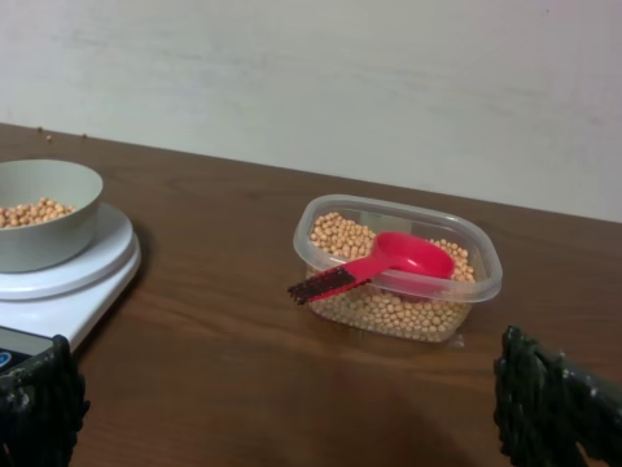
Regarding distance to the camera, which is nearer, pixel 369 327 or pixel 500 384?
pixel 500 384

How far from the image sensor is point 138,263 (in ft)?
1.18

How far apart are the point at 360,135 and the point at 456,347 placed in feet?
1.11

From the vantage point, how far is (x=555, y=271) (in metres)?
0.46

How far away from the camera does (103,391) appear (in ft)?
0.88

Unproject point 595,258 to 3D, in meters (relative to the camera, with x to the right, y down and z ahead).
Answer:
(0.319, 0.029, 0.494)

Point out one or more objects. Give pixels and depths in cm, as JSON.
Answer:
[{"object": "bowl", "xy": [14, 214], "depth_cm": 34.1}]

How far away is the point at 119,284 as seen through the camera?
32.9cm

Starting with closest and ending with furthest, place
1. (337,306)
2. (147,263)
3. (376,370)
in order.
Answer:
(376,370), (337,306), (147,263)

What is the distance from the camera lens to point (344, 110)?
579 mm

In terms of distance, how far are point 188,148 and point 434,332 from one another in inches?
17.95

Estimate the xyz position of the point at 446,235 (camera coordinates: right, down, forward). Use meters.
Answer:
(0.121, 0.002, 0.388)

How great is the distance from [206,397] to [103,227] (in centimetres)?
18.2

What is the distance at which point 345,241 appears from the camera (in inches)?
14.30

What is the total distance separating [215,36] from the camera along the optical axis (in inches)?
21.47

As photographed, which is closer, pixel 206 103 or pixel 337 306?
pixel 337 306

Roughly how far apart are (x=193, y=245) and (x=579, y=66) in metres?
0.50

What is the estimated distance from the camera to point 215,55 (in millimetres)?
557
